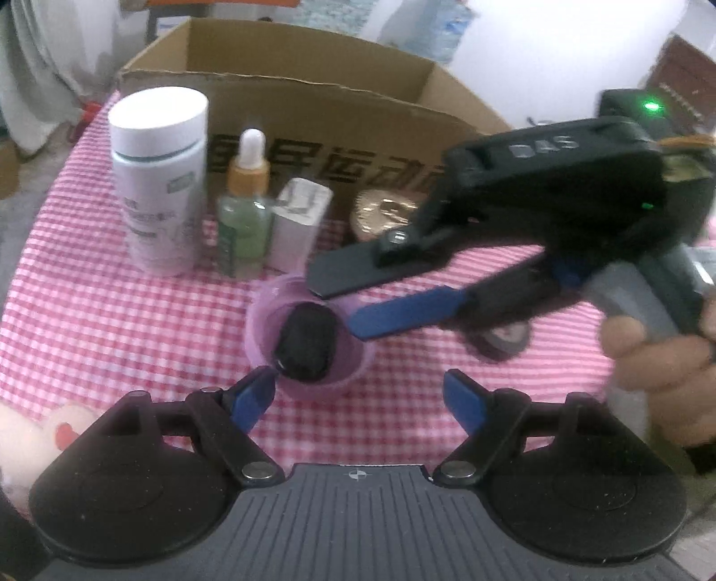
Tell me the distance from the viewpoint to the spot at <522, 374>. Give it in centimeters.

23.7

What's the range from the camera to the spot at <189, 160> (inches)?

5.4

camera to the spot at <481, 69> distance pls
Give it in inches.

60.6

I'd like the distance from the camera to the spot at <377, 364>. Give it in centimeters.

20.2

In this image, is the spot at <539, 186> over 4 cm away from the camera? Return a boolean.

True

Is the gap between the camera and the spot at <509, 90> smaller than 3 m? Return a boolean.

True

